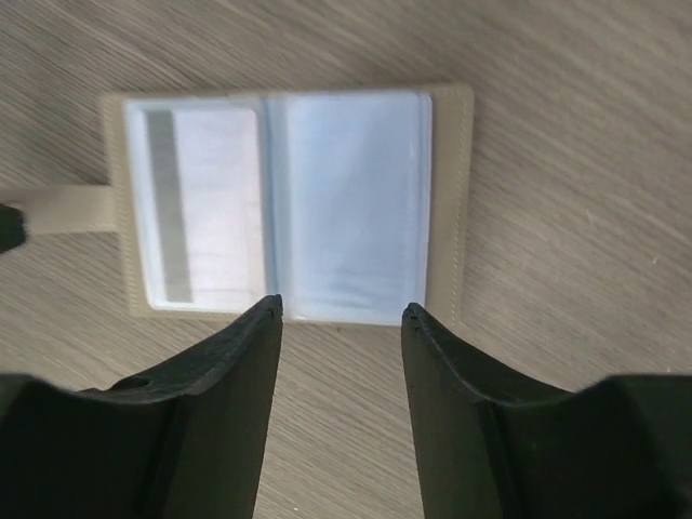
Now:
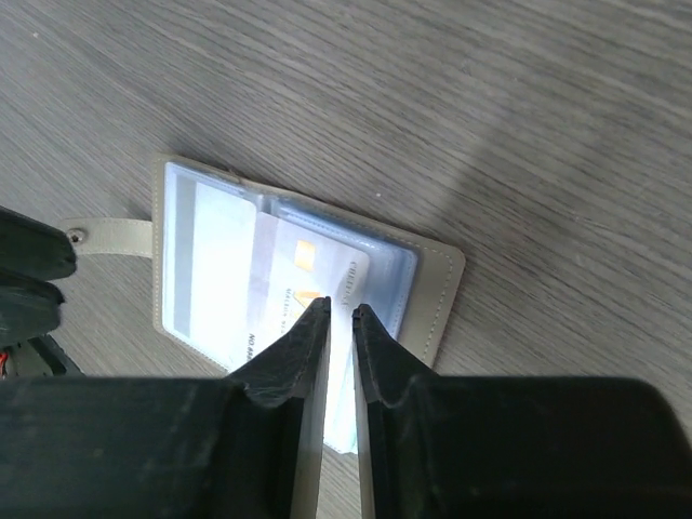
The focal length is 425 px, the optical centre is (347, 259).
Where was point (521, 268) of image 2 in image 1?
[546, 216]
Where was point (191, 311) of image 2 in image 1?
[191, 289]
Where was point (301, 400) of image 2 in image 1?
on the gripper
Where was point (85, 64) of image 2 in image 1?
out of view
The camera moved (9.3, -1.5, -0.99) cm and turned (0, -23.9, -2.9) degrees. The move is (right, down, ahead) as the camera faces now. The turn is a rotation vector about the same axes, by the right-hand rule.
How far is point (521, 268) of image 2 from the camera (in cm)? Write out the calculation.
Same point in image 1: (546, 216)
Lens distortion: small
Corrected for the turn = (546, 216) rotated by (0, 23.9, 2.9) degrees = (839, 219)
Shift in x = 839 - 521 = 318 px
Pixels from centre = 839 - 347 = 492 px
Depth = (focal length * move right - pixels from centre * move ahead) / shift = (425 * 9.3 - 492 * (-0.99)) / 318 = (3952.5 - (-487.08)) / 318 = 4439.58 / 318 = 14.0 cm
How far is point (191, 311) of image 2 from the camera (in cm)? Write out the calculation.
Same point in image 1: (191, 289)
Lens distortion: small
Corrected for the turn = (191, 289) rotated by (0, 23.9, 2.9) degrees = (374, 284)
Shift in x = 374 - 191 = 183 px
Pixels from centre = 374 - 347 = 27 px
Depth = (focal length * move right - pixels from centre * move ahead) / shift = (425 * 9.3 - 27 * (-0.99)) / 183 = (3952.5 - (-26.73)) / 183 = 3979.23 / 183 = 21.7 cm
